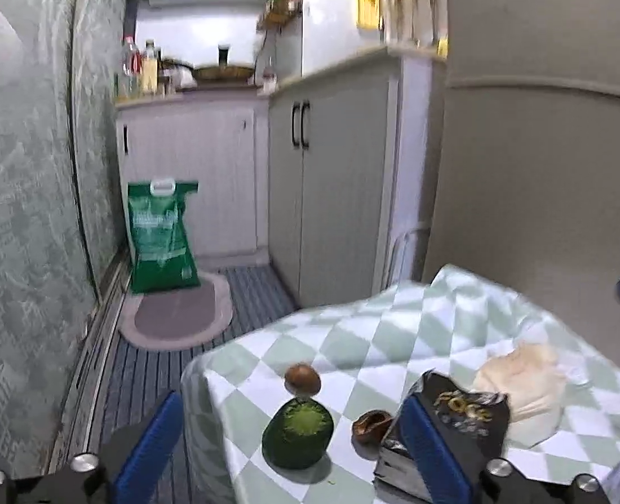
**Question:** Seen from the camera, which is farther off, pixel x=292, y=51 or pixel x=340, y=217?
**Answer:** pixel x=292, y=51

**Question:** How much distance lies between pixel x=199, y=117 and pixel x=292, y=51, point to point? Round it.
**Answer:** about 0.5 meters

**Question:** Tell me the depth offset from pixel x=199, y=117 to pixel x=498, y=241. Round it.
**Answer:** about -0.8 meters

